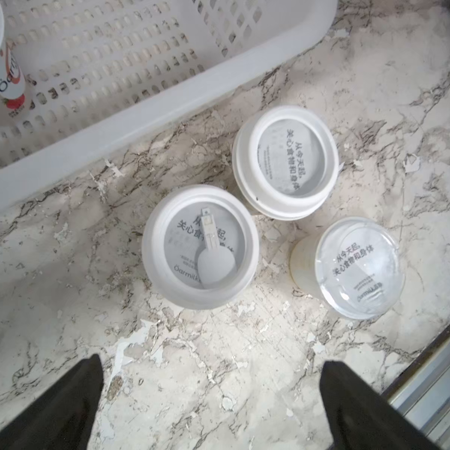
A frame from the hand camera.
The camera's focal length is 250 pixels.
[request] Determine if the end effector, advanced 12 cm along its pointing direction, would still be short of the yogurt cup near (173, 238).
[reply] no
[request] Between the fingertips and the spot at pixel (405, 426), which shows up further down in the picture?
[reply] In the picture, the spot at pixel (405, 426) appears further down.
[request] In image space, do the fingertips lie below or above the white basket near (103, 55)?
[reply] The fingertips appear below the white basket near (103, 55) in the photo.
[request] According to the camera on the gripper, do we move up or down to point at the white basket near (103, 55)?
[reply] Needs to go up.
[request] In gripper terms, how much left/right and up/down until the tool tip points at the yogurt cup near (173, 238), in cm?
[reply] About 2.1 cm to the left and 1.9 cm up.
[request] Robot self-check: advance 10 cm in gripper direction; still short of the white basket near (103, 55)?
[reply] yes
